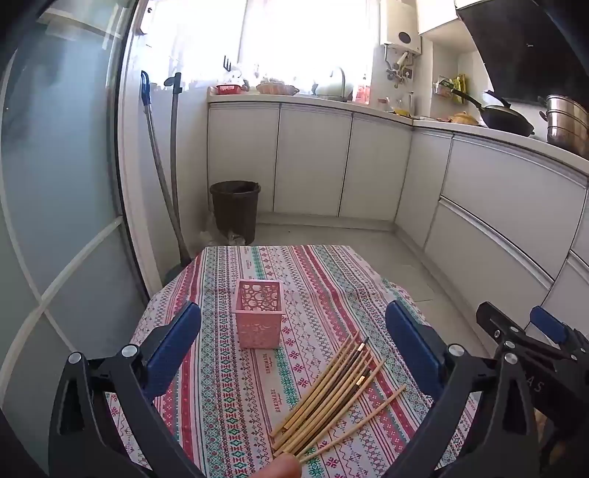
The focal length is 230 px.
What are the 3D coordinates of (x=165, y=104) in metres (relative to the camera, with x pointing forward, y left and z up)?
(0.600, 0.454, 0.483)

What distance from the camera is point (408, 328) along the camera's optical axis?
84mm

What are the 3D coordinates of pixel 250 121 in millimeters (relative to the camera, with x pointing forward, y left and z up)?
(1090, 236, 640)

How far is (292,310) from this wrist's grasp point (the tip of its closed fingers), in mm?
336

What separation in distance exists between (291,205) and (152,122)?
952 mm

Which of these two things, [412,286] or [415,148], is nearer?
[412,286]

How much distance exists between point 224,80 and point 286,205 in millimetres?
890

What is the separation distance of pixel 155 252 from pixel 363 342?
690 millimetres

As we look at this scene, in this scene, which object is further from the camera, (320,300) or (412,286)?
(412,286)

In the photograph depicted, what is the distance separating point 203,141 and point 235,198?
410 millimetres

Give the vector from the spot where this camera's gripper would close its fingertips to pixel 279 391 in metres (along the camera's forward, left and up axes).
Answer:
(0.156, 0.022, -0.193)

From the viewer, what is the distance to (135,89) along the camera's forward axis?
0.953 ft

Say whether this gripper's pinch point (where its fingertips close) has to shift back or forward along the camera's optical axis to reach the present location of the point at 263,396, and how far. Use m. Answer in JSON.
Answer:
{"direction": "forward", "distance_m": 0.146}

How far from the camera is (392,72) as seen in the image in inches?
52.14

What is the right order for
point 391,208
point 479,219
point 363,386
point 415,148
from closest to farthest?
1. point 363,386
2. point 479,219
3. point 415,148
4. point 391,208

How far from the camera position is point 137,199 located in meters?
0.393

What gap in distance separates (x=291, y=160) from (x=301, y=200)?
0.245m

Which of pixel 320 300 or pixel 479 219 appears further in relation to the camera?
pixel 479 219

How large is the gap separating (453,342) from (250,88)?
2.006 metres

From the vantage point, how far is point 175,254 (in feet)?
2.785

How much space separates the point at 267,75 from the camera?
1.437 metres

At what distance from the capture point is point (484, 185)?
0.637m

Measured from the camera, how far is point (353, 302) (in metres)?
0.479

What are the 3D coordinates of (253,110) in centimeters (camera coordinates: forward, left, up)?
(106.0, 21.6, 69.6)

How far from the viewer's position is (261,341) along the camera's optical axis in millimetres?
346

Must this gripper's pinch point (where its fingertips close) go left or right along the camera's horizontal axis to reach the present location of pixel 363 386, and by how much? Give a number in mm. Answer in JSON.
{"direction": "right", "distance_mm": 108}

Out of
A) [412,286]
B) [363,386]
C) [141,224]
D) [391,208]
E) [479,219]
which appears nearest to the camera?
[363,386]
